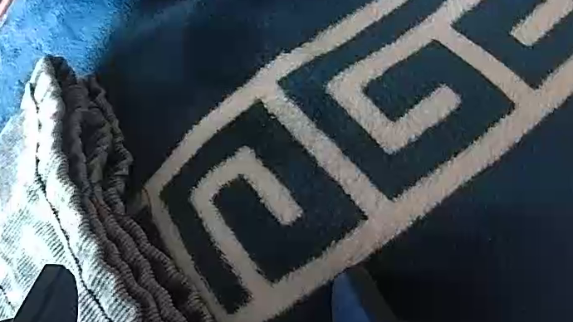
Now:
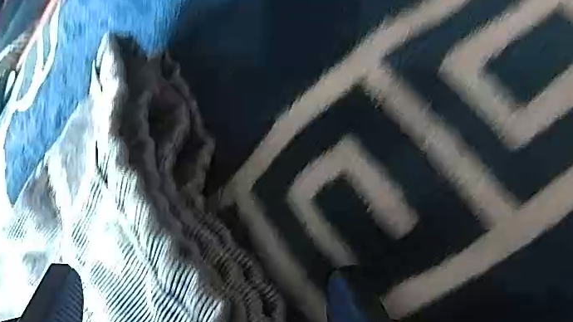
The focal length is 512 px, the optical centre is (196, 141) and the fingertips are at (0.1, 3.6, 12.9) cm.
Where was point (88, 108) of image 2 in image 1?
[19, 122]
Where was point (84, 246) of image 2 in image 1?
[14, 247]
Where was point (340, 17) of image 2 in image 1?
[247, 47]
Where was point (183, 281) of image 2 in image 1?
[102, 281]
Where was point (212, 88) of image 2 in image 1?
[132, 109]
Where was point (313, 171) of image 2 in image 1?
[213, 176]
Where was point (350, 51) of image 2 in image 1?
[251, 76]
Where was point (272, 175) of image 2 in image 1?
[178, 181]
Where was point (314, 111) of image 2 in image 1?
[216, 127]
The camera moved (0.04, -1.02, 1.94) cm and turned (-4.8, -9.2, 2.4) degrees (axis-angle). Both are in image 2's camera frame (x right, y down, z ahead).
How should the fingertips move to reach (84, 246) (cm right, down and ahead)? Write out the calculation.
Match in image 1: (14, 247)
Lens distortion: too large to triangulate
Estimated depth ≈ 15.6 cm
Right of the camera = (x − centre x) × depth / focal length = (84 − 196) × 15.6 / 512 = -3.4 cm
Down from the camera = (y − centre y) × depth / focal length = (246 − 141) × 15.6 / 512 = 3.2 cm
From the fingertips = (right, down, depth) − fingertips = (-3.4, 3.2, 15.6) − (0.1, 3.6, 12.9) = (-3.5, -0.4, 2.7) cm
Between the fingers? no
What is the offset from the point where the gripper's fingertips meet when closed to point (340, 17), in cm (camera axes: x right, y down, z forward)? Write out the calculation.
Match in image 1: (247, 47)
Lens distortion: too large to triangulate
Estimated depth ≈ 12.5 cm
Right of the camera ≈ 3.7 cm
Down from the camera ≈ -3.2 cm
From the fingertips = (right, down, depth) − fingertips = (3.7, -3.2, 12.5) − (0.1, 3.6, 12.9) = (3.6, -6.8, -0.4) cm
Between the fingers? no
